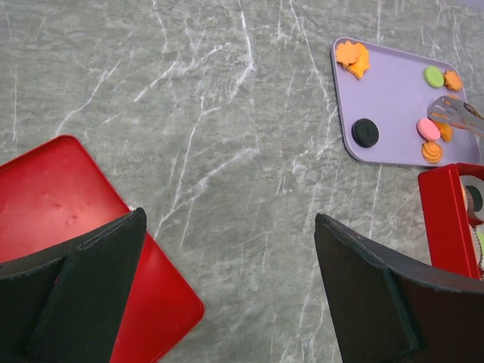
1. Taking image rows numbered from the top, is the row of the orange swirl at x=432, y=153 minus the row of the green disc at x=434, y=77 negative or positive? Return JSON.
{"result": "positive"}
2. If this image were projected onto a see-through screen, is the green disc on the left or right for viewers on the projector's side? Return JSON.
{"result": "right"}
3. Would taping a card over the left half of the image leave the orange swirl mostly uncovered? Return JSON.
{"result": "yes"}
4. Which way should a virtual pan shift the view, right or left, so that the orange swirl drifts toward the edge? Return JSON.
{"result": "left"}
